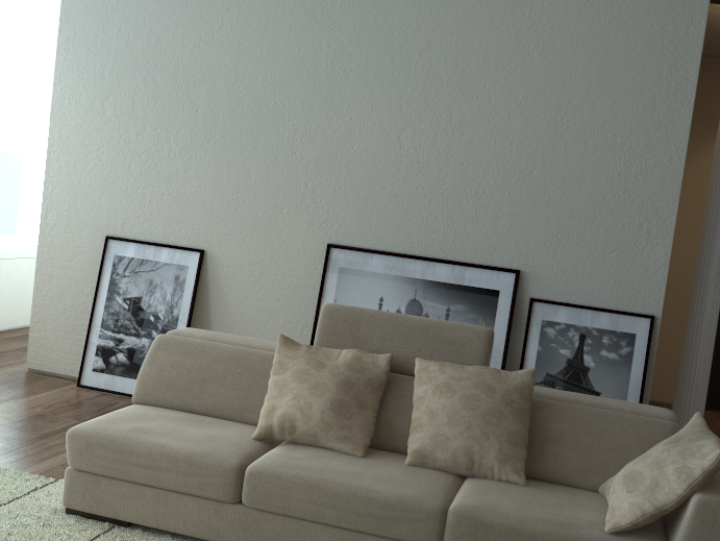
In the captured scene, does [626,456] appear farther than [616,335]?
No

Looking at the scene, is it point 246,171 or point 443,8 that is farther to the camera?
point 246,171

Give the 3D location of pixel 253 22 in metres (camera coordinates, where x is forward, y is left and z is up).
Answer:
(5.76, 0.66, 1.54)

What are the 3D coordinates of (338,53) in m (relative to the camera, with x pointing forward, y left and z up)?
(5.63, 0.13, 1.32)

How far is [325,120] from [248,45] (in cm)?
69

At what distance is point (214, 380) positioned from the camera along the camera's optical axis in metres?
4.14

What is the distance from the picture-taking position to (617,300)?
5.27 meters

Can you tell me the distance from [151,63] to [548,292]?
290 centimetres

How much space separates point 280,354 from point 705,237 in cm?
291

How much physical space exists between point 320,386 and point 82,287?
2853 millimetres

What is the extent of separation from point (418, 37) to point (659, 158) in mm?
1565

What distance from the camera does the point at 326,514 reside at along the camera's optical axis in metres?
3.43

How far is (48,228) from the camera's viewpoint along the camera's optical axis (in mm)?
6195

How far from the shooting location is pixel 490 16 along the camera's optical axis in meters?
5.39

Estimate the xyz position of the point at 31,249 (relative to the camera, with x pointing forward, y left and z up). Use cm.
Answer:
(781, 277, 18)

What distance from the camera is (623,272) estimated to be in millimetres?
5251

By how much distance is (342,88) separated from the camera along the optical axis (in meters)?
5.63

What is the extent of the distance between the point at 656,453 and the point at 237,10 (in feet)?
12.5

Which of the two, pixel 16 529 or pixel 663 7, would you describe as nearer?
pixel 16 529

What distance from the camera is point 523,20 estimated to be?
5.34 metres

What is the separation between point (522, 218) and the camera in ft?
17.7

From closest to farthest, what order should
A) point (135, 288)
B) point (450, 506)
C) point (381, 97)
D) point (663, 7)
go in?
point (450, 506) → point (663, 7) → point (381, 97) → point (135, 288)

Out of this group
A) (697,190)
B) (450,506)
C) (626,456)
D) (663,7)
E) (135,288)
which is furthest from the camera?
(697,190)
